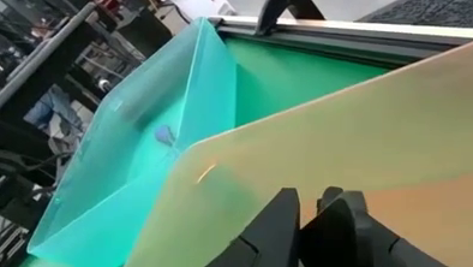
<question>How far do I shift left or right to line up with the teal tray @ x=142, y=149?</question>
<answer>Left 6.9 inches.</answer>
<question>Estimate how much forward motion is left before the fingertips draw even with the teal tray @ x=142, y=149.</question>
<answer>About 14.5 inches.</answer>
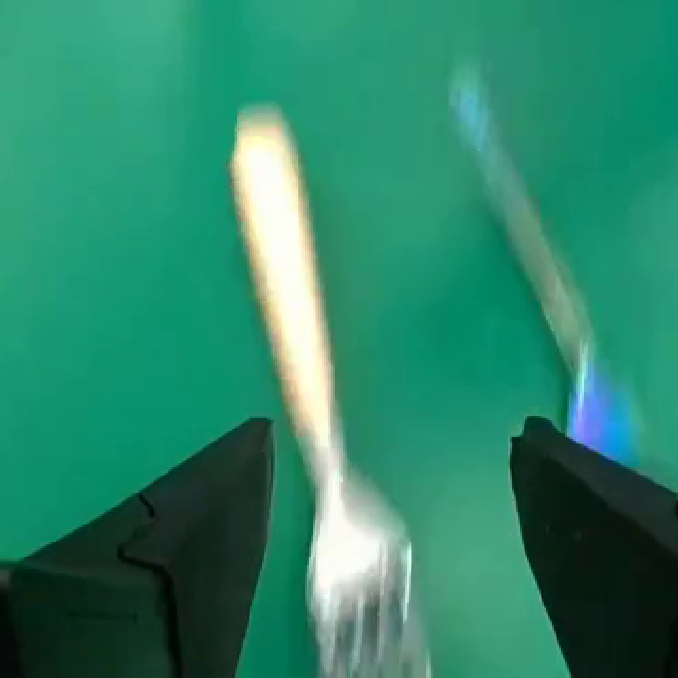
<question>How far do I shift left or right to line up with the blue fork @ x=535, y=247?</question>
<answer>Right 2.6 inches.</answer>
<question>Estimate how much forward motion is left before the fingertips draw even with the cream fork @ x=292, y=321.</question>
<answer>About 3.7 inches.</answer>
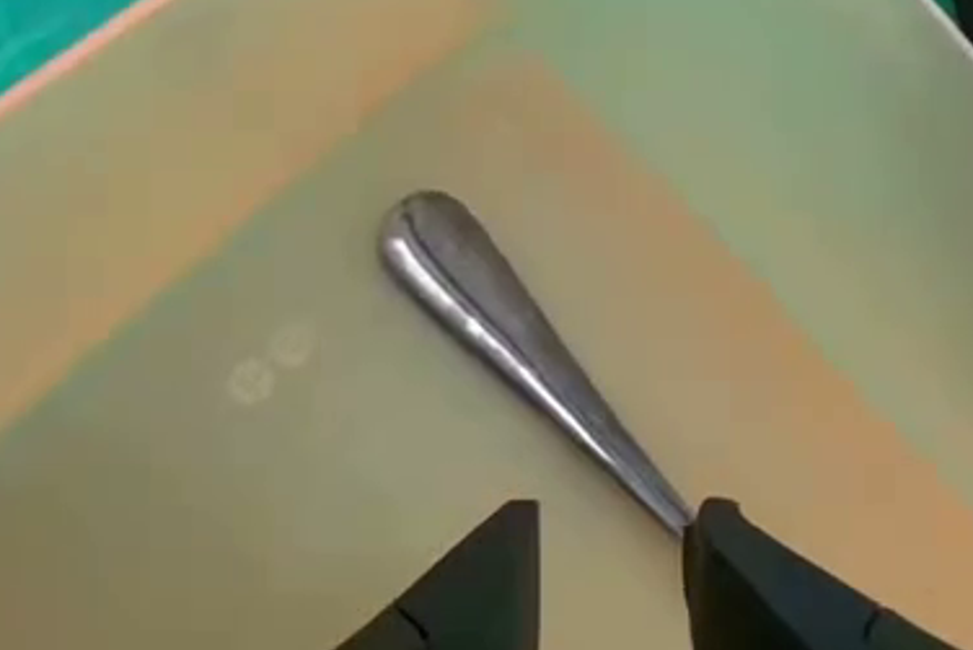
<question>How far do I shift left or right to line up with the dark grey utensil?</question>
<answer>Left 0.5 inches.</answer>
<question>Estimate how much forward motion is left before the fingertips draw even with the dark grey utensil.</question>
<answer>About 2.9 inches.</answer>
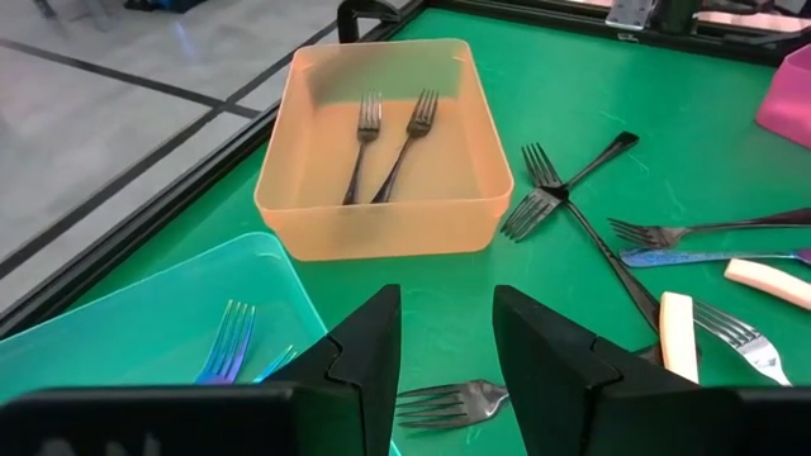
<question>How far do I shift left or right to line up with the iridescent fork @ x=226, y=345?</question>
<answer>Left 5.3 inches.</answer>
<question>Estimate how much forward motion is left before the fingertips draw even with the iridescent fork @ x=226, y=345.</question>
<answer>About 5.4 inches.</answer>
